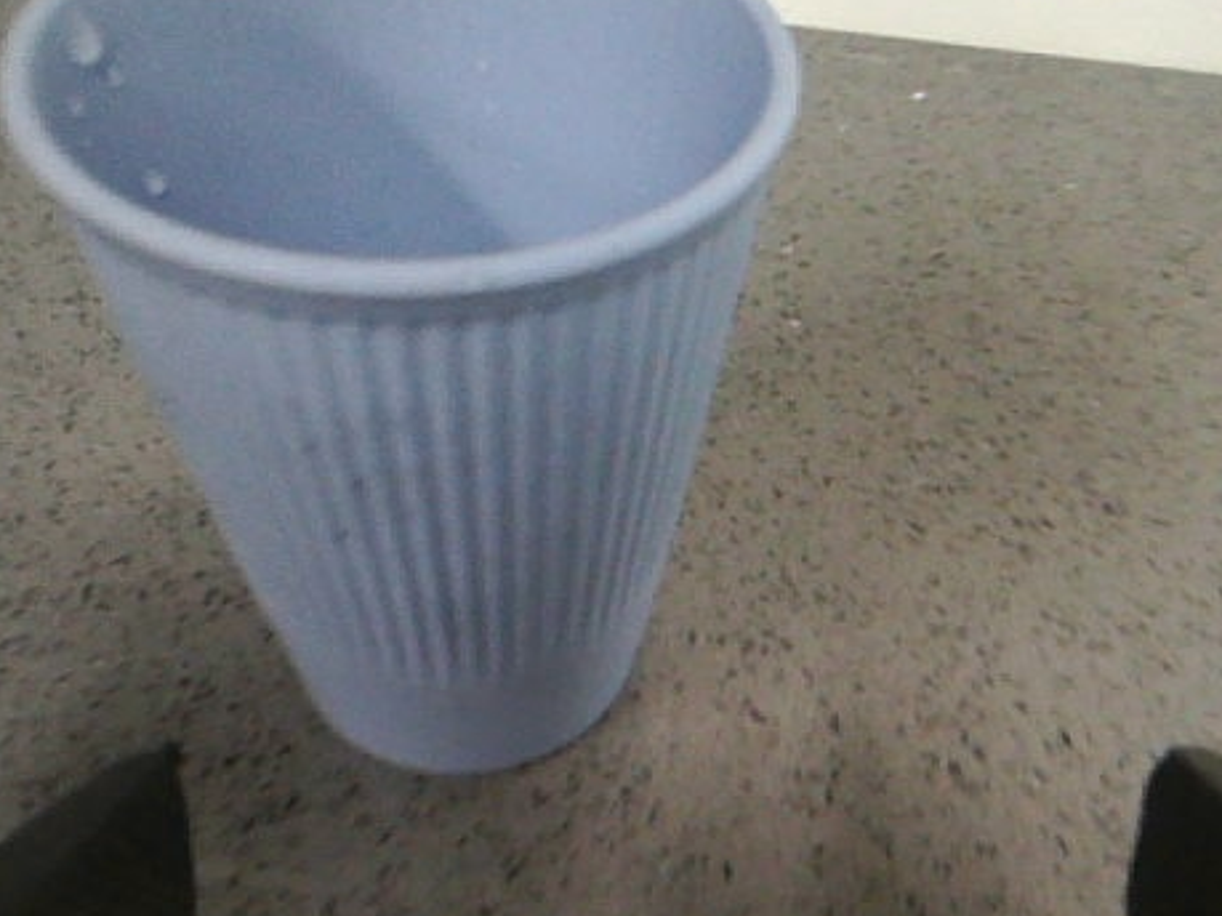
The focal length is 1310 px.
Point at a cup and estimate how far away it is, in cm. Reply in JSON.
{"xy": [403, 158], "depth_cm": 18.4}
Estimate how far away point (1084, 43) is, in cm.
36.5
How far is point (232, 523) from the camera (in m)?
0.154
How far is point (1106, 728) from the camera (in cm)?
21.8
